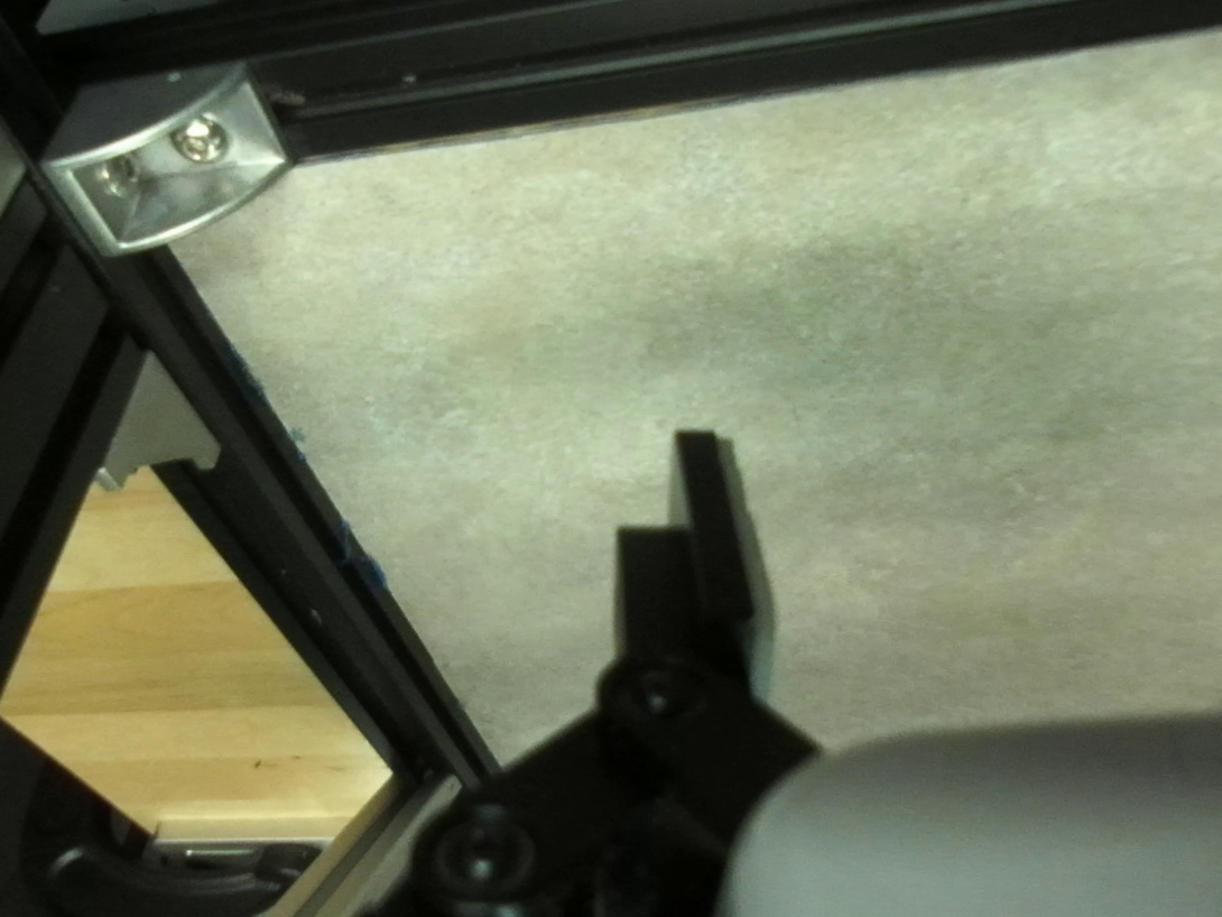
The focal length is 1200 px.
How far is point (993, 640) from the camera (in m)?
0.30
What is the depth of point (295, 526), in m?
0.26
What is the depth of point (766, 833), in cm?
7.7
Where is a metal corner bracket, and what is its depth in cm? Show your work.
Position in the image: (165, 153)
Opposite edges: (58, 193), (267, 108)
Size in the image = √((267 - 58)² + (193 - 108)²) = 226 px
Real size ≈ 3.5 cm
Distance = focal length × real size / size in the image = 1200 × 3.5 / 226 = 18.6 cm
